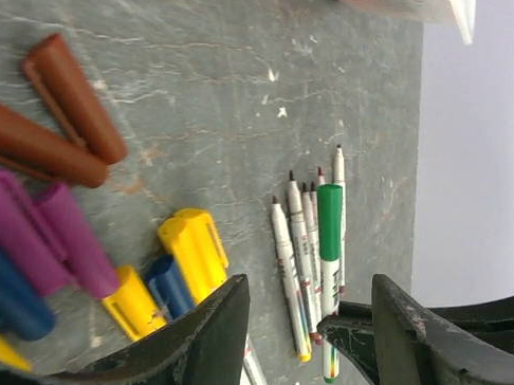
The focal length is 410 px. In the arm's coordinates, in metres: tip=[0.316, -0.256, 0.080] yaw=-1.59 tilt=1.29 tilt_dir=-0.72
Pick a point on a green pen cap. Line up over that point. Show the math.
Green pen cap: pixel (328, 193)
Where the gripper would land: (177, 272)
Gap right in the picture ≈ 0.042 m
Gap up in the picture ≈ 0.033 m
Picture right, in the arm's axes = (cos(yaw), sin(yaw)) = (cos(-1.59), sin(-1.59)) = (-0.019, -1.000)
Picture up, in the arm's axes = (-sin(yaw), cos(yaw)) = (1.000, -0.019)
Move = gap right · picture right + gap up · picture up = 0.042 · (-0.019, -1.000) + 0.033 · (1.000, -0.019) = (0.032, -0.043) m
Goal = tip + move = (0.316, -0.256) + (0.032, -0.043) = (0.348, -0.299) m
Length of the move = √(0.032² + (-0.043)²) = 0.054 m
Lined up before moving (within 0.02 m)? 0.054 ≥ 0.02, so no
